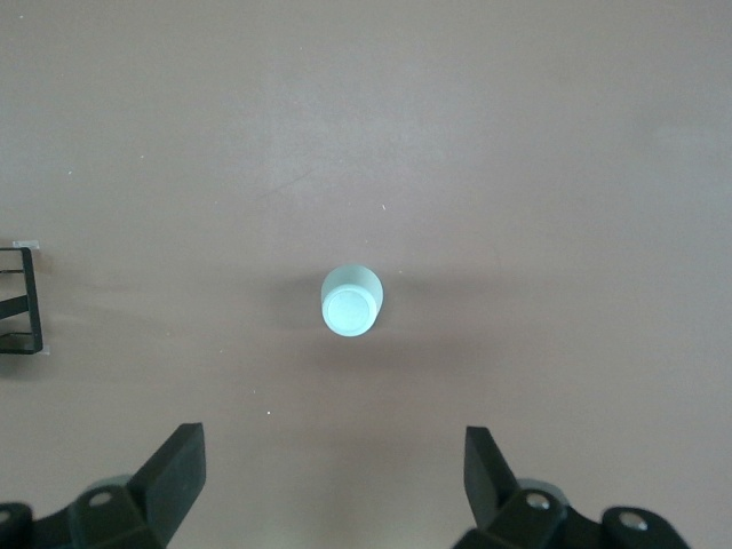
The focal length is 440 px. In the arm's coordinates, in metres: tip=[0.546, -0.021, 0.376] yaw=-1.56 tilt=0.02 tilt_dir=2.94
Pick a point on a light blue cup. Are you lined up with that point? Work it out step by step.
Light blue cup: pixel (351, 294)
Spot straight below the gripper: (356, 295)
Gap right in the image ≈ -0.006 m
Gap up in the image ≈ 0.001 m
Image right, in the arm's axes = (cos(yaw), sin(yaw)) = (cos(-1.56), sin(-1.56)) = (0.011, -1.000)
Image up, in the arm's axes = (-sin(yaw), cos(yaw)) = (1.000, 0.011)
Move = gap right · image right + gap up · image up = -0.006 · (0.011, -1.000) + 0.001 · (1.000, 0.011) = (0.001, 0.006) m
New position = tip + move = (0.546, -0.021) + (0.001, 0.006) = (0.547, -0.015) m
Length of the move = √(0.001² + 0.006²) = 0.006 m
Lined up (within 0.02 m)? 0.006 < 0.02, so yes
